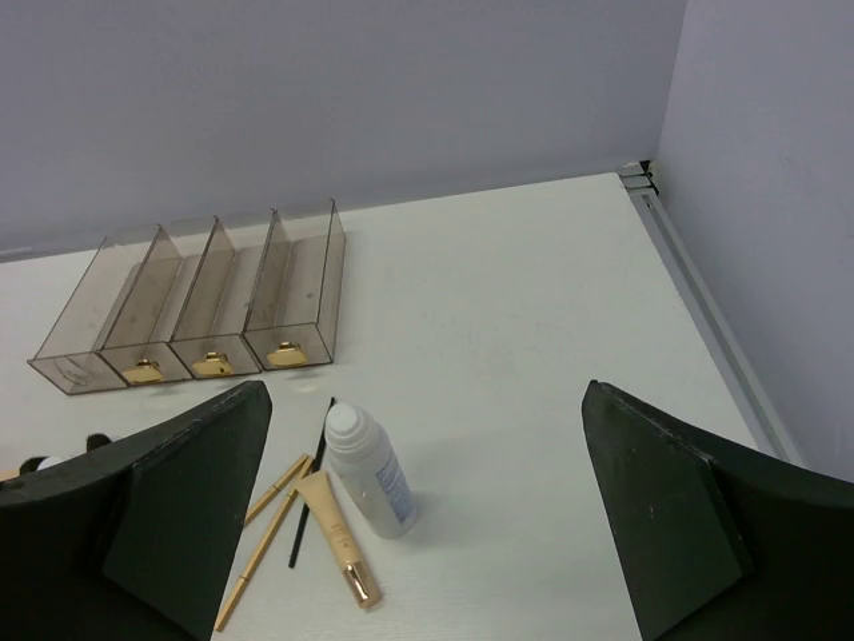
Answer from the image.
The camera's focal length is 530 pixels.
Should a hand pushing the tan tube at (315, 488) toward the gripper rest on its right side, camera's view? Return JSON. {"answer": "no"}
If the tan tube switched sides relative to the gripper, would it end up on the camera's left? Return JSON. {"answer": "no"}
